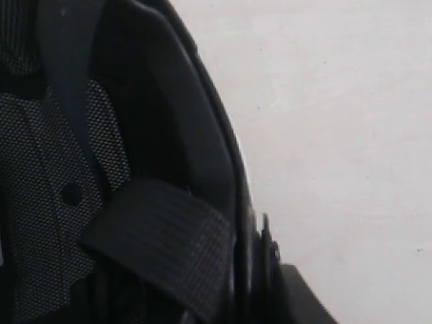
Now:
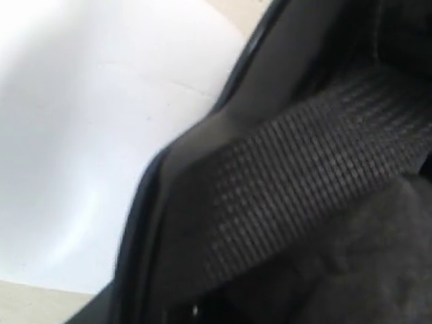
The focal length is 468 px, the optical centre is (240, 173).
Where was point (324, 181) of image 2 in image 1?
out of view
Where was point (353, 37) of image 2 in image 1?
out of view
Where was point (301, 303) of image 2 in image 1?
out of view
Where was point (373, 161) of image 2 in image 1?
out of view
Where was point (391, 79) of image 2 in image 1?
out of view
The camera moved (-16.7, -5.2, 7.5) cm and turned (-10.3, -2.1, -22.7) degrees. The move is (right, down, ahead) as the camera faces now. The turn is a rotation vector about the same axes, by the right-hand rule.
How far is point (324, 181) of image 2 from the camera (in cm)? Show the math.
In image 1: out of view, so can't triangulate
Estimated depth ≈ 7.5 cm
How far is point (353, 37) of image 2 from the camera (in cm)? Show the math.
In image 1: out of view, so can't triangulate
Estimated depth ≈ 8.5 cm
